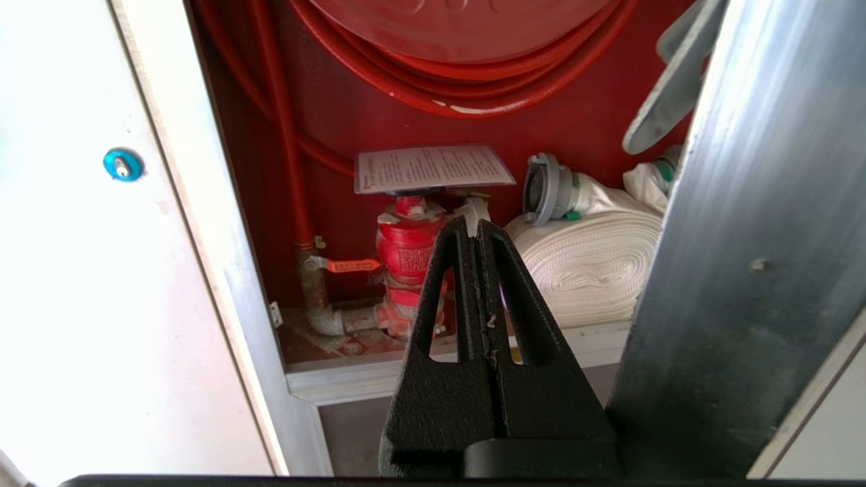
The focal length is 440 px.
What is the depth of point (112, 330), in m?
0.803
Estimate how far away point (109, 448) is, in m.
0.950
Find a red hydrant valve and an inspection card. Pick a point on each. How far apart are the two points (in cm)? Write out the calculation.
Red hydrant valve: at (405, 250), depth ≈ 61.1 cm
Inspection card: at (429, 168), depth ≈ 58.7 cm
Gap across the image ≈ 11.5 cm
Depth gap = 61.1 - 58.7 = 2.4 cm
Straight-line distance = sqrt(gap across the image^2 + depth gap^2) = sqrt(11.5^2 + 2.4^2) = 11.7 cm
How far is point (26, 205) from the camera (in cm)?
66.3
